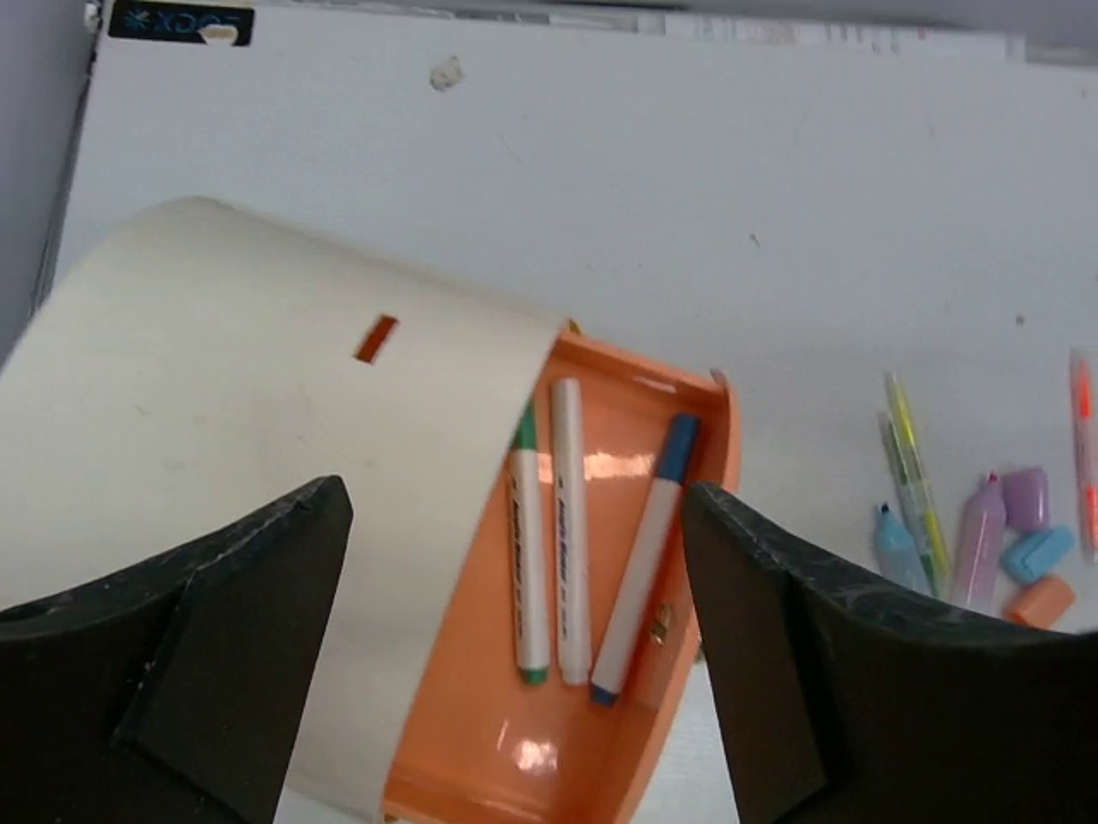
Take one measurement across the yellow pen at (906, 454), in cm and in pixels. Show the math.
Actual size ~ 15.6 cm
Edge pixels: (885, 373), (942, 592)
Size in pixels = sqrt((942 - 885)**2 + (592 - 373)**2) = 226 px
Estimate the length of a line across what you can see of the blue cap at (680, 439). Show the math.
Actual size ~ 2.8 cm
Edge pixels: (668, 479), (689, 415)
Size in pixels = sqrt((689 - 668)**2 + (479 - 415)**2) = 67 px
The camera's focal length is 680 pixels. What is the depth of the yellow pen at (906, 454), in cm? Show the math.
Depth = focal length * actual size / size in pixels = 680 * 15.6 / 226 = 46.9 cm
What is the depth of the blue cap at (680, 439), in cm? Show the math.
Depth = focal length * actual size / size in pixels = 680 * 2.8 / 67 = 28.4 cm
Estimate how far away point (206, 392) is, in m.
0.215
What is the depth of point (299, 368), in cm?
22.0
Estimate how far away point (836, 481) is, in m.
0.468
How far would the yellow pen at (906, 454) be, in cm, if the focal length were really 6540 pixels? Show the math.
Depth = focal length * actual size / size in pixels = 6540 * 15.6 / 226 = 451.4 cm
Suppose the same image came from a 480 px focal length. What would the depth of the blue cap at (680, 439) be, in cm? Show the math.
Depth = focal length * actual size / size in pixels = 480 * 2.8 / 67 = 20.1 cm
